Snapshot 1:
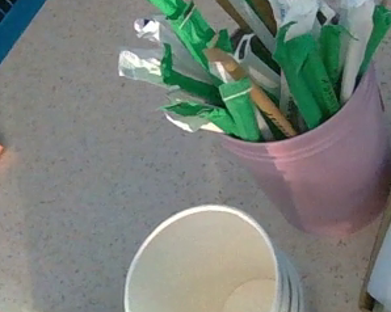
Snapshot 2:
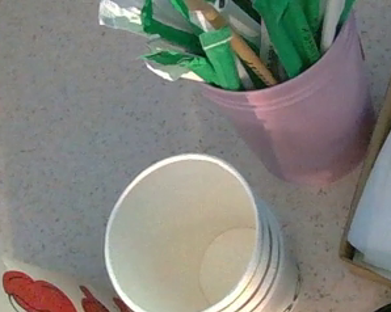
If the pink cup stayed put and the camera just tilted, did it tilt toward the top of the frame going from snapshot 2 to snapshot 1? Yes.
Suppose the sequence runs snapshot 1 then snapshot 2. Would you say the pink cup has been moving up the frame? Yes.
